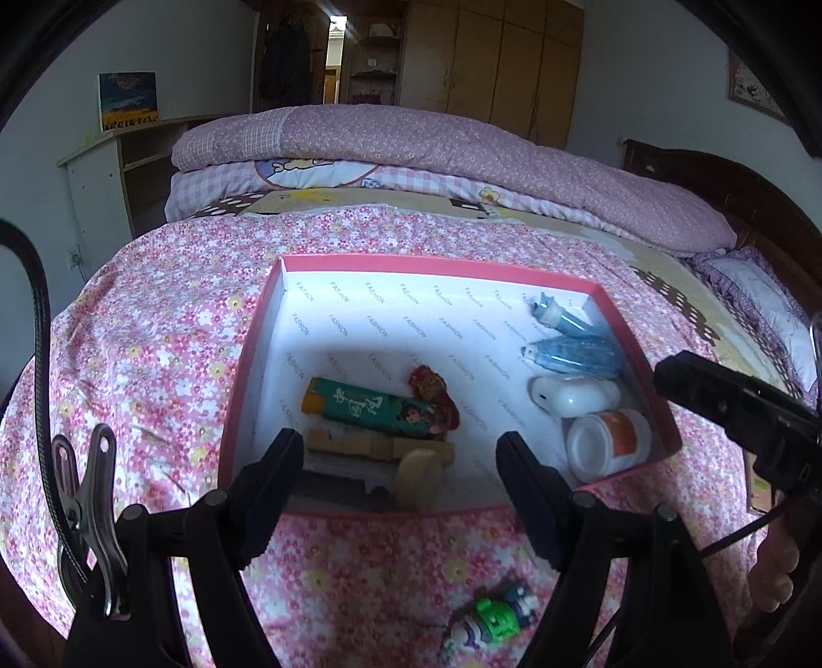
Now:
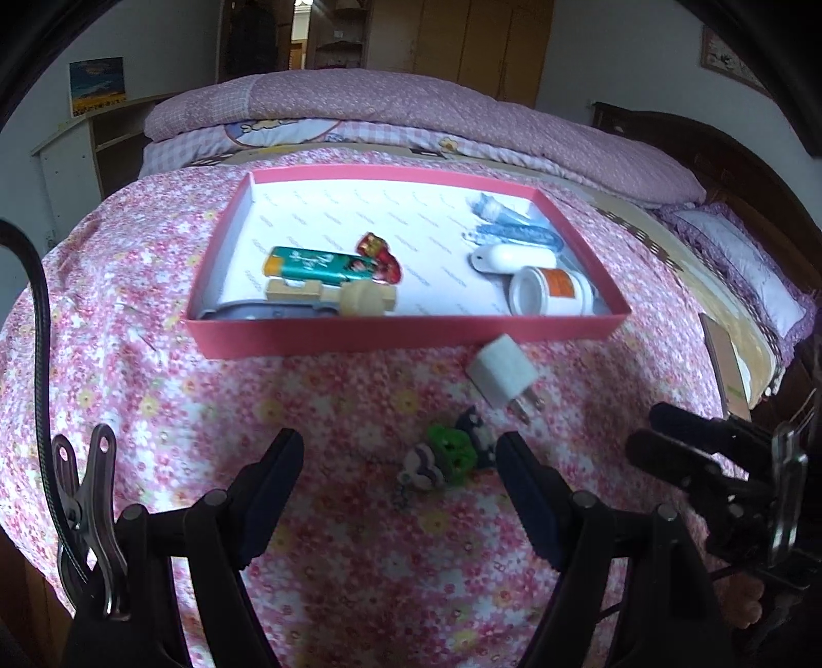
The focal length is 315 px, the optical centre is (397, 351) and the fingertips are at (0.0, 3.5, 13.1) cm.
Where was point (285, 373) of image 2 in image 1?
[333, 541]
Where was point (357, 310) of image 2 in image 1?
[416, 496]
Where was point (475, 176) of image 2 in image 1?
[534, 269]
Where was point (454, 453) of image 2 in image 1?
[498, 628]
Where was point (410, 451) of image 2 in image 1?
[457, 623]
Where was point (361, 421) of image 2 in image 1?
[411, 591]
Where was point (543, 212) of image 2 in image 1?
[601, 311]
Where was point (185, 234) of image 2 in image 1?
[207, 327]
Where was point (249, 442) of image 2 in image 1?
[298, 606]
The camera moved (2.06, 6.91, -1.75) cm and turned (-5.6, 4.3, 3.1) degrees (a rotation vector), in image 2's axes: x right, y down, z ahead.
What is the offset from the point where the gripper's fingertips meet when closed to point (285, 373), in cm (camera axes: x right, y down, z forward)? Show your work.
Match in image 1: (333, 541)
Lens distortion: too large to triangulate
Depth ≈ 15.4 cm
Right of the camera ≈ -5.7 cm
Down from the camera ≈ 1.1 cm
Offset = (right, down, depth) − fingertips = (-5.7, 1.1, 15.4) − (0.0, 3.5, 13.1) = (-5.7, -2.4, 2.3) cm
Between the fingers? no
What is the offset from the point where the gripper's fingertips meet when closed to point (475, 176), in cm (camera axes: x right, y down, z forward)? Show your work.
Match in image 1: (534, 269)
Lens distortion: too large to triangulate
Depth ≈ 26.1 cm
Right of the camera ≈ 7.4 cm
Down from the camera ≈ -16.7 cm
Offset = (right, down, depth) − fingertips = (7.4, -16.7, 26.1) − (0.0, 3.5, 13.1) = (7.4, -20.2, 13.0) cm
Between the fingers? no
